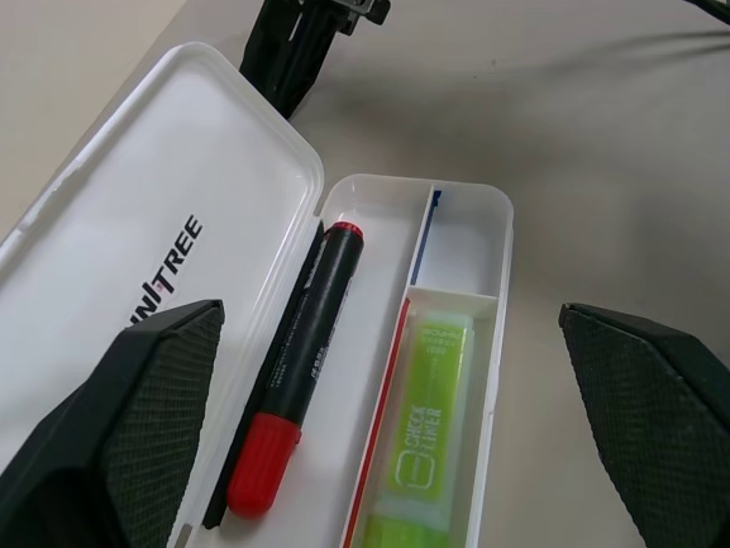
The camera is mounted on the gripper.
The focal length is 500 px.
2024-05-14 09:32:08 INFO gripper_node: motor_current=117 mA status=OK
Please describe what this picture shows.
The picture shows an open white plastic case holding a black marker with a red cap and a lime-green highlighter, with dark gripper fingers at either side.

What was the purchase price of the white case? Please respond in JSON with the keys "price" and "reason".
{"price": null, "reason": "The price cannot be determined from the photo."}

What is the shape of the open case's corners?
Rounded

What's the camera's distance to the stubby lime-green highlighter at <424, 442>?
It's roughly 156 mm from the lens.

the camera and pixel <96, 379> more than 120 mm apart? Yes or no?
no

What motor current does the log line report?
117 mA

